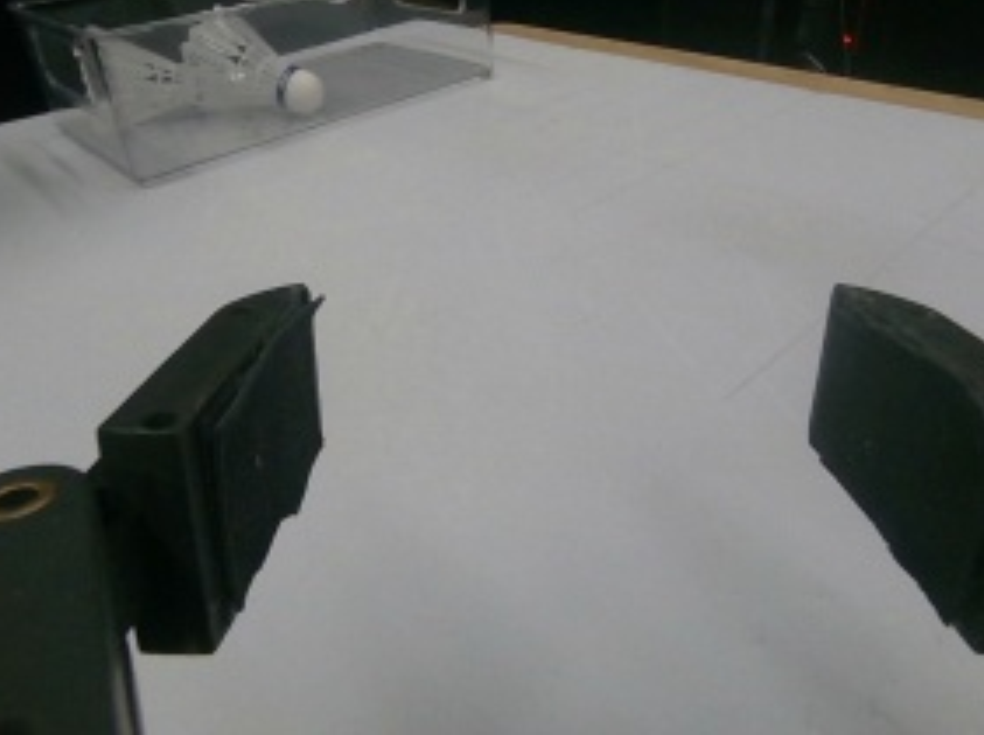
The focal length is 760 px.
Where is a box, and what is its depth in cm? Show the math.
Pixel: (390, 40)
Edges: (52, 97), (487, 23)
Span in the image = sqrt((487 - 52)^2 + (97 - 23)^2) = 441 px
Actual span ≈ 26.4 cm
Depth = focal length * actual span / span in the image = 760 * 26.4 / 441 = 45.5 cm
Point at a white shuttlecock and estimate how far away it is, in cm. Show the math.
Pixel: (243, 75)
Edges: (182, 58), (297, 67)
Span in the image = sqrt((297 - 182)^2 + (67 - 58)^2) = 115 px
Actual span ≈ 6.1 cm
Depth = focal length * actual span / span in the image = 760 * 6.1 / 115 = 40.3 cm
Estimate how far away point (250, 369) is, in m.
0.08
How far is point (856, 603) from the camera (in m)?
0.16
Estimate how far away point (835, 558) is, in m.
0.17
